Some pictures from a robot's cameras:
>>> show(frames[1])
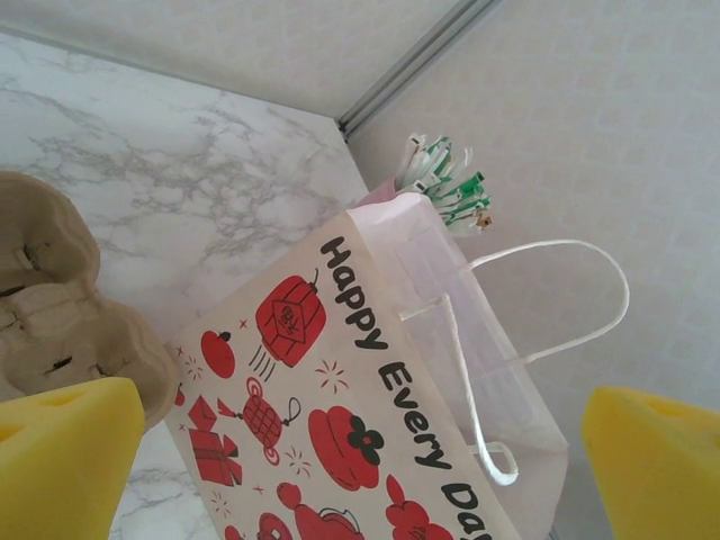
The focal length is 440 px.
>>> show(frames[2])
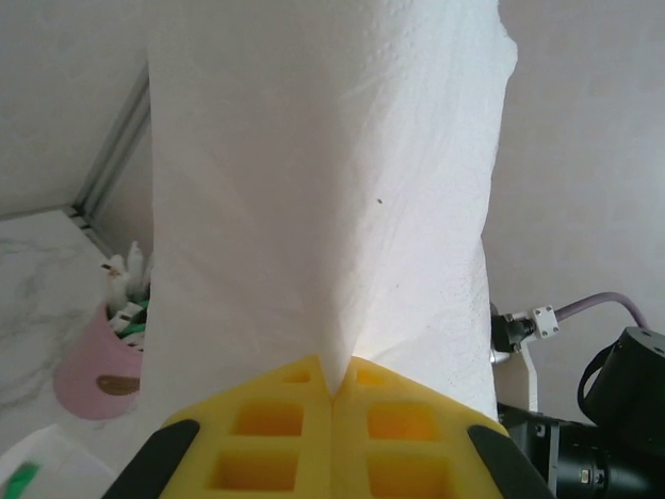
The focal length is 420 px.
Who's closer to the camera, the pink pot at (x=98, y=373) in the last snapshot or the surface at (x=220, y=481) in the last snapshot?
the surface at (x=220, y=481) in the last snapshot
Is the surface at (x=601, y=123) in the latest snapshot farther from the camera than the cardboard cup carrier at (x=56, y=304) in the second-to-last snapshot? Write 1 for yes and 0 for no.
1
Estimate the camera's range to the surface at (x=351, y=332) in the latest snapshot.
90 millimetres
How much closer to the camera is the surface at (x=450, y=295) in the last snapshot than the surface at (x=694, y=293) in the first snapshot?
457 millimetres
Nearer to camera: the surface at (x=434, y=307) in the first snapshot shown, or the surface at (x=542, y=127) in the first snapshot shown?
the surface at (x=434, y=307) in the first snapshot shown
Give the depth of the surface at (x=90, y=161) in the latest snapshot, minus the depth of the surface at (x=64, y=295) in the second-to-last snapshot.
410 millimetres
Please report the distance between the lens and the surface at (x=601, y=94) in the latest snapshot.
584 millimetres
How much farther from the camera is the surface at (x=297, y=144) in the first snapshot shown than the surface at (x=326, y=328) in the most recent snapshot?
630 millimetres
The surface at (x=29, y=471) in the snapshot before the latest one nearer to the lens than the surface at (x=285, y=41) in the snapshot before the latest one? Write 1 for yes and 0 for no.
1
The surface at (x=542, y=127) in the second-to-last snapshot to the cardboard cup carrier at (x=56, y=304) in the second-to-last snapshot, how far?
676 millimetres
